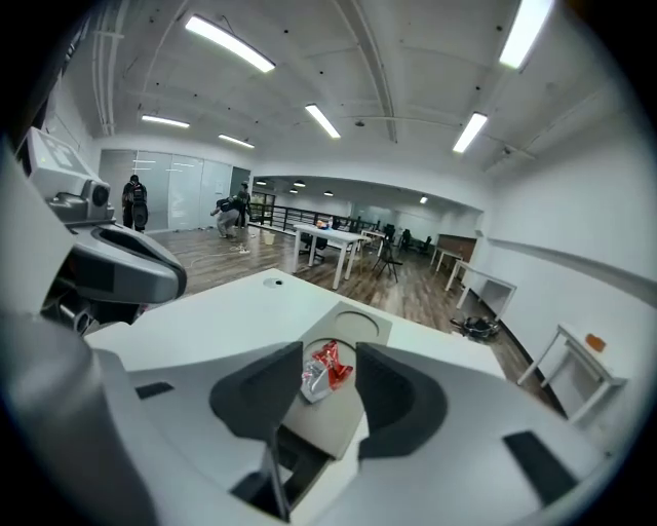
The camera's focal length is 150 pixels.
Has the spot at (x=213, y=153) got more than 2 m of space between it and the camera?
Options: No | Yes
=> Yes
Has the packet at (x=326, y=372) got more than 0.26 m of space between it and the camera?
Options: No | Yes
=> No
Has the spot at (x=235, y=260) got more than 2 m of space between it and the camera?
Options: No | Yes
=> Yes
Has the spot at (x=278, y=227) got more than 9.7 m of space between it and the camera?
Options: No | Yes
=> No
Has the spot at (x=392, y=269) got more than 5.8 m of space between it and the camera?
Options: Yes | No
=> No
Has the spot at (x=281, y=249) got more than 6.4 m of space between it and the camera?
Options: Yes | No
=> No
